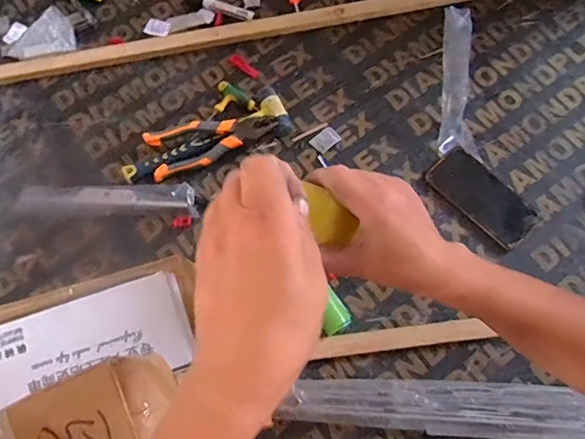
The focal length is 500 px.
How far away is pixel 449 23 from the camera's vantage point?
694mm

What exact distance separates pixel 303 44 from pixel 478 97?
0.293 m

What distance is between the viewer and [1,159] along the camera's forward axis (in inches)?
30.86

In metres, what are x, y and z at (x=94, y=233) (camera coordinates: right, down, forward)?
(-0.286, 0.021, 0.728)

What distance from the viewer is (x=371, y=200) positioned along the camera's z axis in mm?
369

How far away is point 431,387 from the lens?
2.061 feet

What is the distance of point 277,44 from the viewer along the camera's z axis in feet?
2.695

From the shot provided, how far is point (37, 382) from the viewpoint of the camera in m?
0.461

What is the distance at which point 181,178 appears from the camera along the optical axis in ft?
2.454

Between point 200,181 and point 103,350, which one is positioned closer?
point 103,350

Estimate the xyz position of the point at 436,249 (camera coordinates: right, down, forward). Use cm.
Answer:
(11.4, 2.4, 39.4)

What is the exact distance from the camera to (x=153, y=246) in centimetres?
72.6

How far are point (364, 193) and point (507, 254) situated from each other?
16.34 inches

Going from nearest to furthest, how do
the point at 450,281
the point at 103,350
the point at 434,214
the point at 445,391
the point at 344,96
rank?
the point at 450,281 → the point at 103,350 → the point at 445,391 → the point at 434,214 → the point at 344,96

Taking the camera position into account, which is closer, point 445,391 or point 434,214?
point 445,391

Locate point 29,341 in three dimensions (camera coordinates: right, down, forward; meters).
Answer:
(-0.244, 0.113, 0.467)

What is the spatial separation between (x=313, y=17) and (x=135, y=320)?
1.887ft

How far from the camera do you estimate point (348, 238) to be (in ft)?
1.326

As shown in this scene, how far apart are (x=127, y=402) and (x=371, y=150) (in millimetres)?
538

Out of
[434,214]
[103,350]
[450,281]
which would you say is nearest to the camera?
[450,281]

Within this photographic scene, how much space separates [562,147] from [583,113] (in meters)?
0.071

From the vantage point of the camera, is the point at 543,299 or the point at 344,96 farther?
the point at 344,96

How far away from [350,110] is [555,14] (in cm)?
38.7
